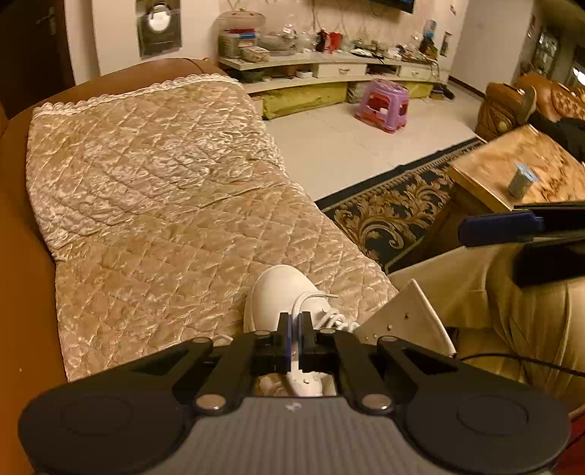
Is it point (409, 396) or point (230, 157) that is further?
point (230, 157)

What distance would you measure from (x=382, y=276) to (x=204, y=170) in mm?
399

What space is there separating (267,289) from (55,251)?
17.80 inches

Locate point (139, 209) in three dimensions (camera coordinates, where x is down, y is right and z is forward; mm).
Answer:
(-59, -302, 502)

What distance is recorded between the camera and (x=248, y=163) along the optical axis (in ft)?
1.95

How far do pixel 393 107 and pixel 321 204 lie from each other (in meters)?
0.99

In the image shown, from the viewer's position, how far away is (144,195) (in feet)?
1.64

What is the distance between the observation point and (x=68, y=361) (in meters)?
0.29

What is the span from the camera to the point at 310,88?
5.522 ft

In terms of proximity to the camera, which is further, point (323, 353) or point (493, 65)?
point (493, 65)

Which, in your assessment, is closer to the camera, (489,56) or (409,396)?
(409,396)

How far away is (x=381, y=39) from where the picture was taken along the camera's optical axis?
203.0 cm

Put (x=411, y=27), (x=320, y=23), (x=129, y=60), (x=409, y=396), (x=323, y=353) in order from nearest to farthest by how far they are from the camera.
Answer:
(x=409, y=396) < (x=323, y=353) < (x=129, y=60) < (x=320, y=23) < (x=411, y=27)

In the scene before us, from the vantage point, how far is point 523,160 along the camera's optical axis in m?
0.68

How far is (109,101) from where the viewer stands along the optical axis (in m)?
0.46

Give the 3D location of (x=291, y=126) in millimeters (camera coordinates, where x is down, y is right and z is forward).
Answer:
(-668, -9, 1613)

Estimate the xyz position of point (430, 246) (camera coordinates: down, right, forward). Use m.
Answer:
(0.023, 0.394, 0.742)

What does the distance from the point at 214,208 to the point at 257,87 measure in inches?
48.32

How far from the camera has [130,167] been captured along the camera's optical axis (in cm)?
46.9

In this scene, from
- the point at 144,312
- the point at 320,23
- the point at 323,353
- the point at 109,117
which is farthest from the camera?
the point at 320,23

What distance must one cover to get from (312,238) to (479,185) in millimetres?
395

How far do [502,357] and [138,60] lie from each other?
5.957ft

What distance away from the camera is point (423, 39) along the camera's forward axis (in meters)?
2.23
